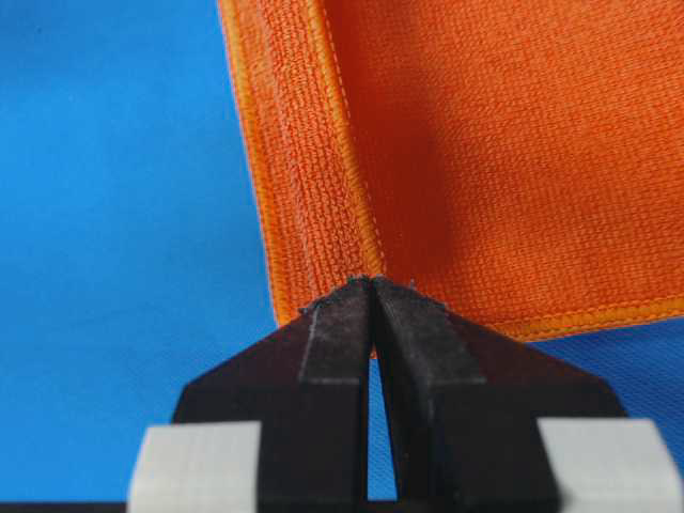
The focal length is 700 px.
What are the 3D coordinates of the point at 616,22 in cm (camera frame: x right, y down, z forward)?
(7.2, -6.3, 17.9)

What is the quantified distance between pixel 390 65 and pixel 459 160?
0.032 meters

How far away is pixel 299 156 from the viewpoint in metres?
0.170

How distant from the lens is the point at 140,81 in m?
0.217

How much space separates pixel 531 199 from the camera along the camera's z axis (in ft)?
0.580

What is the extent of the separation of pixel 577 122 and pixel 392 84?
0.160ft

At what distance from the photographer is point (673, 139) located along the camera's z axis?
0.173 metres

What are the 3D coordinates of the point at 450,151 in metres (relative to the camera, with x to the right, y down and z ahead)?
(0.029, -0.030, 0.181)

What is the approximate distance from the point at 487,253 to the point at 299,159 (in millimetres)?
53

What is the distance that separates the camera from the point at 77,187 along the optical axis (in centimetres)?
22.2

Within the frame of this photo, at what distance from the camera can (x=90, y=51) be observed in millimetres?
223

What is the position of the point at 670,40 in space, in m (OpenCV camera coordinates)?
(0.085, -0.058, 0.176)

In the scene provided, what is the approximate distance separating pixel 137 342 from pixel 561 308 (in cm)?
12.4

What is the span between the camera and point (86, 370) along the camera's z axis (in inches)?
8.56

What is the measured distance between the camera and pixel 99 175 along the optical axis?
0.220 metres

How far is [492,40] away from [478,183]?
0.127 ft

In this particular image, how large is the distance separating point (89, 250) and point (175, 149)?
0.142 ft

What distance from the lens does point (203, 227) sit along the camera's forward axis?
207 millimetres
